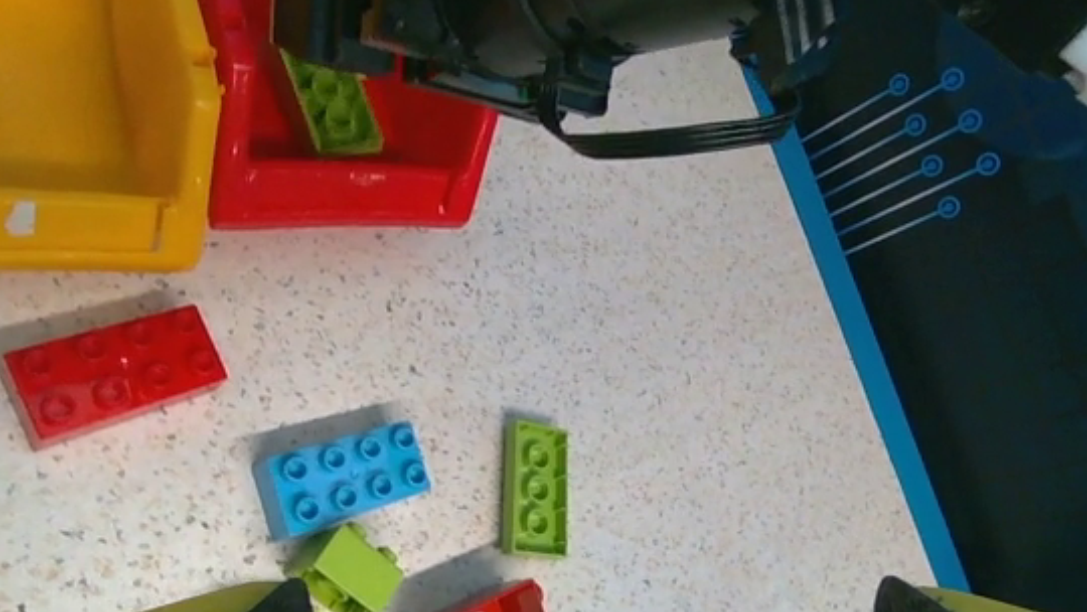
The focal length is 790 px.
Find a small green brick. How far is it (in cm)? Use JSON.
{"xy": [536, 447], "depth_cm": 38.6}
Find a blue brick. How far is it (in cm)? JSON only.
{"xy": [313, 488], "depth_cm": 30.2}
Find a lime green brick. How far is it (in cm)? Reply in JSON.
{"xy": [339, 121], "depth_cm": 36.3}
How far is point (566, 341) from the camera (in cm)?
43.7
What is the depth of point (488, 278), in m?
0.417
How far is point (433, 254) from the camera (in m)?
0.398
